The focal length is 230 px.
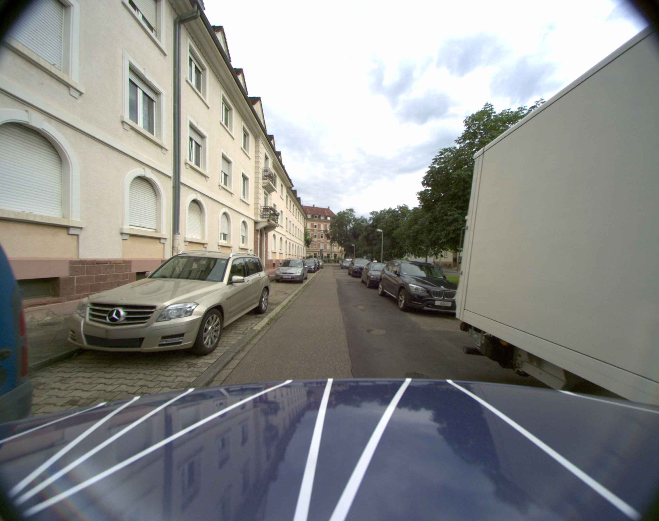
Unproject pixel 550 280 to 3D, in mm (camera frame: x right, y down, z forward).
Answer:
(1739, 138, 1828)

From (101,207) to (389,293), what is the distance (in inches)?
333

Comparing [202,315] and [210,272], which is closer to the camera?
[202,315]

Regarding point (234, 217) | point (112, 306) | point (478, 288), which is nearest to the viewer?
point (478, 288)

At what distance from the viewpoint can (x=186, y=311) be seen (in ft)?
10.9

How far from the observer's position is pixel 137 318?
299 centimetres

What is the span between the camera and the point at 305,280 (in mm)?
16911

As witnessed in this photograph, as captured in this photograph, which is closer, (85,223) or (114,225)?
(85,223)

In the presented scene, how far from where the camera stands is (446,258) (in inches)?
1775

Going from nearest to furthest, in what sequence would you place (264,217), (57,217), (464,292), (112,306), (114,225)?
(464,292) → (112,306) → (57,217) → (114,225) → (264,217)

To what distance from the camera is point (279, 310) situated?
7.36m

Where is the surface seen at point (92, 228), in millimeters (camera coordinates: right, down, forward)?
(-5653, -817, 5487)

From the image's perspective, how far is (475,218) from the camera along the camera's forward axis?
114 inches

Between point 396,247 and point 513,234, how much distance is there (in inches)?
1004

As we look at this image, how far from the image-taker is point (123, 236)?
621 centimetres

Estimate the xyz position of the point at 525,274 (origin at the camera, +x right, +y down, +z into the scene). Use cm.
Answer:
(173, 10, 206)

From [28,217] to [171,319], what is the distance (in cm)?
407

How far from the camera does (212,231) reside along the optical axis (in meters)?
11.0

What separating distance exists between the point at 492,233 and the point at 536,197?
596 mm

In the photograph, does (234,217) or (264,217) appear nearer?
(234,217)

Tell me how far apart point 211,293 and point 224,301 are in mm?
248

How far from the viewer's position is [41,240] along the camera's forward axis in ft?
15.0

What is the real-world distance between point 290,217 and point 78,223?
28096mm
